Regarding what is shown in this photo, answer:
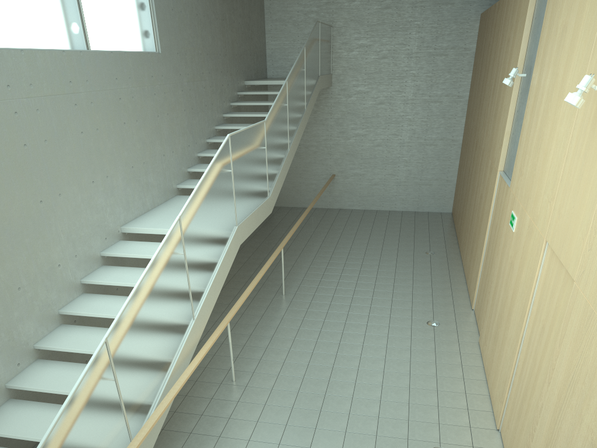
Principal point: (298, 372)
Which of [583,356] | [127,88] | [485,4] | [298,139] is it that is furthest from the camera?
[485,4]

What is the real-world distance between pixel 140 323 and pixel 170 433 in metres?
1.67

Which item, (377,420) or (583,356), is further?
(377,420)

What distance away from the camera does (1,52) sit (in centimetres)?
426

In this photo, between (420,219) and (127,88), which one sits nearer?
(127,88)

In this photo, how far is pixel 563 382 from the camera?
337cm

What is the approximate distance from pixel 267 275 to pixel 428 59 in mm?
6497

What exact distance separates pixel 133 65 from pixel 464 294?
19.2 feet

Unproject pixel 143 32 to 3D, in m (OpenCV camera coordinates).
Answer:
(-2.02, -4.43, 6.47)

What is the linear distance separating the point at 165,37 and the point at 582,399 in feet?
23.7

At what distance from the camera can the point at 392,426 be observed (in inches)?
209

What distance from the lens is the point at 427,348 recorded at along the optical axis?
6725 millimetres

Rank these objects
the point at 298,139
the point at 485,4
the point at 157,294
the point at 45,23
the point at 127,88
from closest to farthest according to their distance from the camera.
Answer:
the point at 157,294
the point at 45,23
the point at 127,88
the point at 298,139
the point at 485,4

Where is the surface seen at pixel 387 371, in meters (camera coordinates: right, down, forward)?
(1.13, -0.01, 6.25)

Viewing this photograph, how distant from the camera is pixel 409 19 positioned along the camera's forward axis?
10706 mm

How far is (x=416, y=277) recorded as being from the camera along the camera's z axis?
8920mm

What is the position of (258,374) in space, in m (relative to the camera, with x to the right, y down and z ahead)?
(-0.50, 0.03, 6.23)

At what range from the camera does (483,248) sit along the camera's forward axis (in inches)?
284

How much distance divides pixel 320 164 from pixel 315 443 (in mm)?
9666

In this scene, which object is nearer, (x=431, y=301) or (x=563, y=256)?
(x=563, y=256)

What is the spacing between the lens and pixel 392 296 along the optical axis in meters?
8.21

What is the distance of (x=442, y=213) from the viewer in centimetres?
1258

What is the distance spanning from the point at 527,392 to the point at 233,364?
10.7 feet
